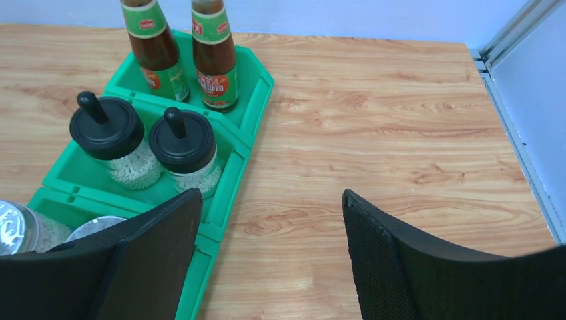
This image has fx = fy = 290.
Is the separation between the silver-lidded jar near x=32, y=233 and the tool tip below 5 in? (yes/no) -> No.
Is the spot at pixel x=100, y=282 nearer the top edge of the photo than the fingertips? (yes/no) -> No.
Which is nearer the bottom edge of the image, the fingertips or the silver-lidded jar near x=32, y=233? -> The silver-lidded jar near x=32, y=233.
